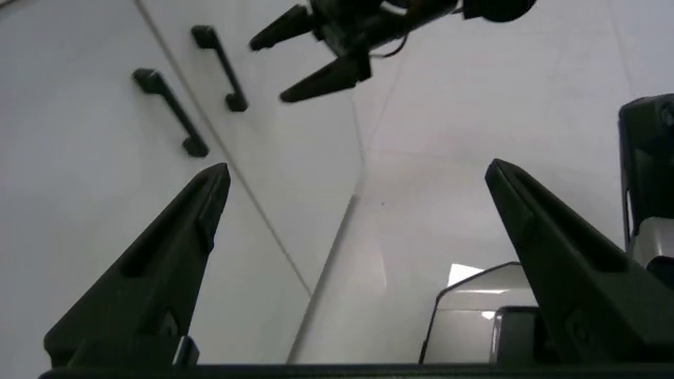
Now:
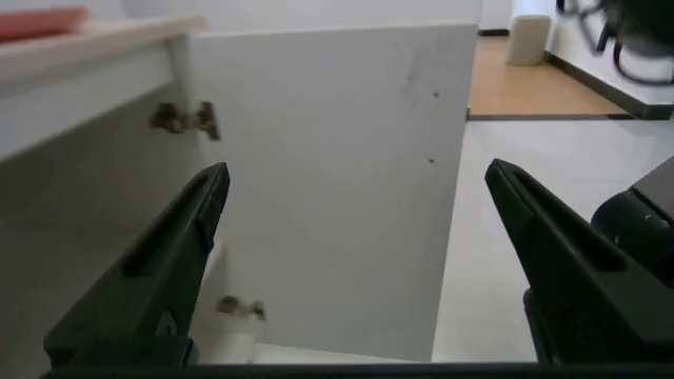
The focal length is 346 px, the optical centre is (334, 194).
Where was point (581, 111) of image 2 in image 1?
out of view
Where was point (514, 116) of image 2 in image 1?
out of view
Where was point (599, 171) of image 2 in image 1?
out of view
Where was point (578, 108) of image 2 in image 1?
out of view
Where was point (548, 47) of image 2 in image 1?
out of view
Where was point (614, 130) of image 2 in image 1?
out of view
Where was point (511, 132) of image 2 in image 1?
out of view
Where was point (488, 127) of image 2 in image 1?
out of view
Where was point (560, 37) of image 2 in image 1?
out of view
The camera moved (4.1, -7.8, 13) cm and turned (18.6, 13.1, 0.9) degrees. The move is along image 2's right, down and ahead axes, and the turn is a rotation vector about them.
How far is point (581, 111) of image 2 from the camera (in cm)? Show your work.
Same point in image 1: out of view, so can't triangulate
Depth ≈ 182.0 cm
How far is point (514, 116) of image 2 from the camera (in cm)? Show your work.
Same point in image 1: out of view, so can't triangulate
Depth ≈ 175.0 cm
